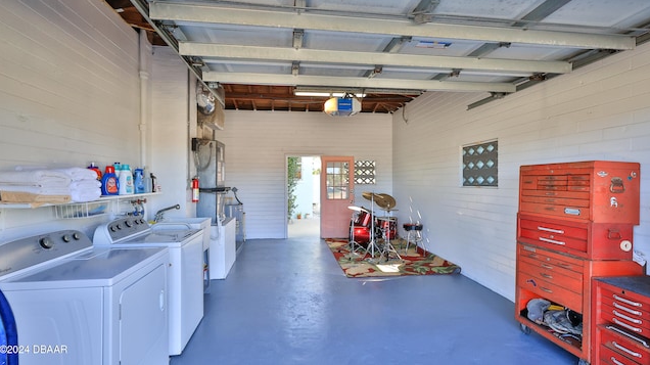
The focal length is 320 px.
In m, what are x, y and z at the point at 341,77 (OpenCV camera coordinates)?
(0.19, -1.19, 3.59)

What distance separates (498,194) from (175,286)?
3.91 metres

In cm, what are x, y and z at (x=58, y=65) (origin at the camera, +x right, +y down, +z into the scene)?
(-205, -90, 245)

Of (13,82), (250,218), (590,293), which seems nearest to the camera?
(13,82)

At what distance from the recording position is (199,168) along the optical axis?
4.79 meters

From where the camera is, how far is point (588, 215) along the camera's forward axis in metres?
2.47

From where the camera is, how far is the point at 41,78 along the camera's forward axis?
228 centimetres

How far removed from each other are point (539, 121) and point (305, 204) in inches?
379

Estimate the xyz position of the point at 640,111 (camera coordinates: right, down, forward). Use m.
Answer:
(2.53, -0.56, 2.55)

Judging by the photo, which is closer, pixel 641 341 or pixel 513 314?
pixel 641 341

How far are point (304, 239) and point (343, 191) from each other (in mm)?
1582

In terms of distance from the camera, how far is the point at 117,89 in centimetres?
337

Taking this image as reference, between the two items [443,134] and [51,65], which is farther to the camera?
[443,134]

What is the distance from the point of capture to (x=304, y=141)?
809 centimetres

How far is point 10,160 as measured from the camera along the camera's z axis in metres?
2.03

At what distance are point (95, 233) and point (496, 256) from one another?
4453 mm

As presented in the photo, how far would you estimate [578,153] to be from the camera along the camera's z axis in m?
3.08

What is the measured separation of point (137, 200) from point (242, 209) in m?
3.84

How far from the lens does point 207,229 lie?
397cm

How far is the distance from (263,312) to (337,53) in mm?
2833

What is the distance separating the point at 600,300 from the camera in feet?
7.79

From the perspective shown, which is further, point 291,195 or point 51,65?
point 291,195

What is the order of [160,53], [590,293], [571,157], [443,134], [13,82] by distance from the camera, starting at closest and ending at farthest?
[13,82] → [590,293] → [571,157] → [160,53] → [443,134]
